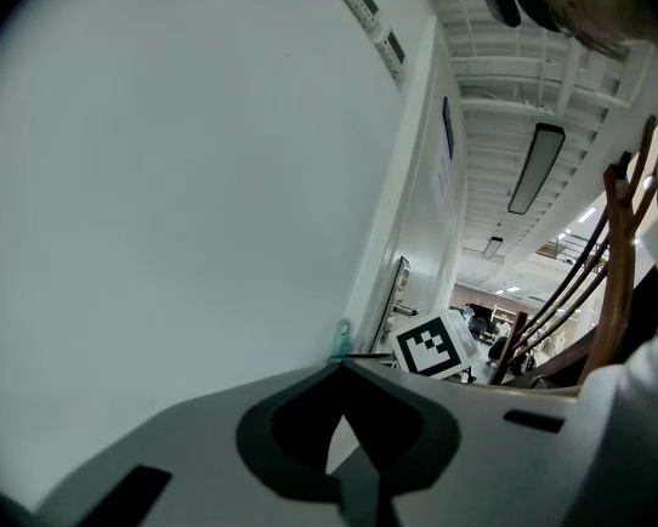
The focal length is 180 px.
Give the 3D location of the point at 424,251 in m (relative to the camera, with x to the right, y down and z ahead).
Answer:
(0.346, -0.044, 0.616)

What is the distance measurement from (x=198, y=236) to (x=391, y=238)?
0.275 meters

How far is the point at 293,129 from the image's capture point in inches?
6.03

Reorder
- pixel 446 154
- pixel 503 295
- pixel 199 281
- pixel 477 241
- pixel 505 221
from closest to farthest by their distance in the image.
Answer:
pixel 199 281
pixel 446 154
pixel 505 221
pixel 477 241
pixel 503 295

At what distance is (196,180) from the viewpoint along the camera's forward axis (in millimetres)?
109

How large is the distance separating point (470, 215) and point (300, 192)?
3.480 meters

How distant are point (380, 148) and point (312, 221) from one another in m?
0.188

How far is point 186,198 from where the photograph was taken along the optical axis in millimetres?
107

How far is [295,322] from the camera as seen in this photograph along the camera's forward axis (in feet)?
0.715

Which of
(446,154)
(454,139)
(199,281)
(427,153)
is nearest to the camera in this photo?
(199,281)

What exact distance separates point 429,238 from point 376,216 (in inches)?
17.60

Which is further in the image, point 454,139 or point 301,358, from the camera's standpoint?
point 454,139

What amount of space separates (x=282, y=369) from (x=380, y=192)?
31.2 centimetres

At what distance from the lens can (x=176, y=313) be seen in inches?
4.54

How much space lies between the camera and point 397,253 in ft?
1.354

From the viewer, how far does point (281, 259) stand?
7.19 inches

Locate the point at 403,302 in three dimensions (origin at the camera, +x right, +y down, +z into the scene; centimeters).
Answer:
(24.3, 12.9, 55.9)

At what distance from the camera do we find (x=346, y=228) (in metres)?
0.253

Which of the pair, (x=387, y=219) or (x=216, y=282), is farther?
(x=387, y=219)

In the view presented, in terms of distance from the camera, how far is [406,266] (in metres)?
0.450

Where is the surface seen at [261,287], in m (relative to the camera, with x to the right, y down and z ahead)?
(-0.065, 0.023, 0.172)

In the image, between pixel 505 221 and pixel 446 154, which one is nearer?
pixel 446 154

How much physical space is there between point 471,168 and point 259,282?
2505 mm
